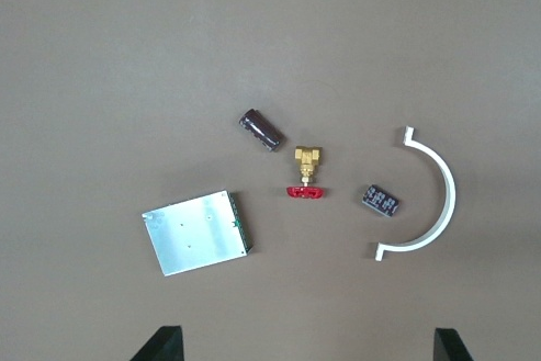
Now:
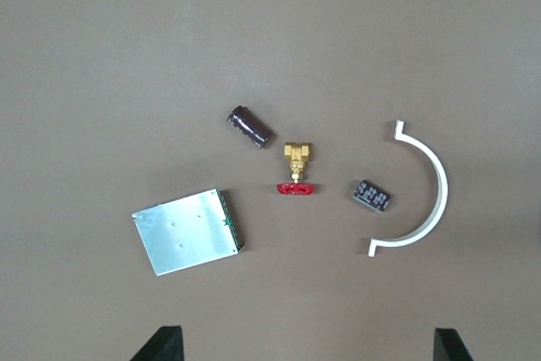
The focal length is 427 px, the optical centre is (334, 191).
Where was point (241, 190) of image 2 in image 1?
[251, 192]
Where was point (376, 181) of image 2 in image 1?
[385, 186]
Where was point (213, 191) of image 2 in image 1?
[223, 193]
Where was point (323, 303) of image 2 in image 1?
[329, 306]
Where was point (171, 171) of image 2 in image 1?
[182, 172]
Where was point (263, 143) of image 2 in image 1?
[274, 146]
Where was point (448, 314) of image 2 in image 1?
[452, 319]
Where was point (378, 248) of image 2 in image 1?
[385, 253]
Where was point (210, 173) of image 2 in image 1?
[220, 175]
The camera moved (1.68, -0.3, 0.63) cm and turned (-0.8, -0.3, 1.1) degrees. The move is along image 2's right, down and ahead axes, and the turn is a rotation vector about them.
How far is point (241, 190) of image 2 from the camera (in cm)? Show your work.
Match in image 1: (251, 192)
Lens distortion: small
Without the rotation = (251, 192) rotated by (0.8, 0.3, -1.1) degrees = (253, 188)
Shift in x = 253 - 241 = 12 px
Pixels from centre = 253 - 334 = -81 px
Depth = (focal length * move right - pixels from centre * move ahead) / shift = (427 * 1.68 - (-81) * 0.63) / 12 = (717.36 - (-51.03)) / 12 = 768.39 / 12 = 64.0 cm
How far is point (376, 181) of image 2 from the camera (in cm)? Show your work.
Match in image 1: (385, 186)
Lens distortion: small
Without the rotation = (385, 186) rotated by (0.8, 0.3, -1.1) degrees = (387, 179)
Shift in x = 387 - 376 = 11 px
Pixels from centre = 387 - 334 = 53 px
Depth = (focal length * move right - pixels from centre * move ahead) / shift = (427 * 1.68 - 53 * 0.63) / 11 = (717.36 - 33.39) / 11 = 683.97 / 11 = 62.2 cm
